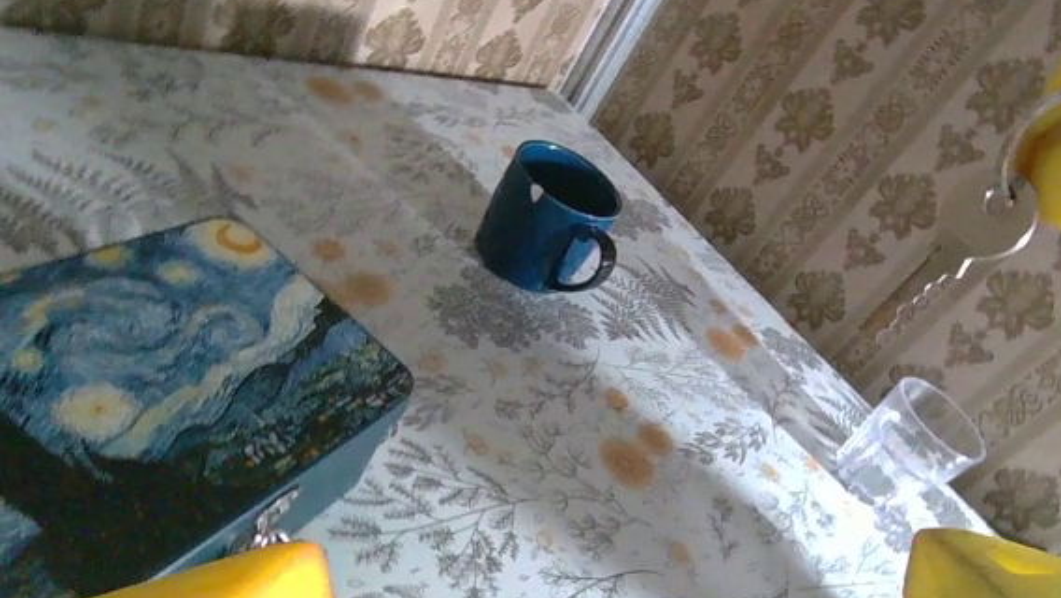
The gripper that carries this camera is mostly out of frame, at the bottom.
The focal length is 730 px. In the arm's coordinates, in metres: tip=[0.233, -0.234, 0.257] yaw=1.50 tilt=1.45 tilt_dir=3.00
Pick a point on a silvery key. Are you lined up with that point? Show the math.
Silvery key: at (970, 240)
Going straight down, the gripper lands: below the image
Offset right in the image ≈ 0.051 m
Offset up in the image ≈ 0.061 m
Image right, in the arm's axes = (cos(yaw), sin(yaw)) = (cos(1.50), sin(1.50)) = (0.071, 0.997)
Image up, in the arm's axes = (-sin(yaw), cos(yaw)) = (-0.997, 0.071)
Move = offset right · image right + offset up · image up = 0.051 · (0.071, 0.997) + 0.061 · (-0.997, 0.071) = (-0.057, 0.055) m
Goal = tip + move = (0.233, -0.234) + (-0.057, 0.055) = (0.176, -0.179) m
Distance to move = √((-0.057)² + 0.055²) = 0.079 m
Lined up (within 0.02 m)? 0.079 ≥ 0.02, so no
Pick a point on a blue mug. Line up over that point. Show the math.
Blue mug: at (546, 215)
Going straight down, the gripper lands: below the image
Offset right in the image ≈ 0.035 m
Offset up in the image ≈ 0.401 m
Image right, in the arm's axes = (cos(yaw), sin(yaw)) = (cos(1.50), sin(1.50)) = (0.071, 0.997)
Image up, in the arm's axes = (-sin(yaw), cos(yaw)) = (-0.997, 0.071)
Move = offset right · image right + offset up · image up = 0.035 · (0.071, 0.997) + 0.401 · (-0.997, 0.071) = (-0.397, 0.063) m
Goal = tip + move = (0.233, -0.234) + (-0.397, 0.063) = (-0.164, -0.171) m
Distance to move = √((-0.397)² + 0.063²) = 0.402 m
Lined up already (within 0.02 m)? 0.402 ≥ 0.02, so no
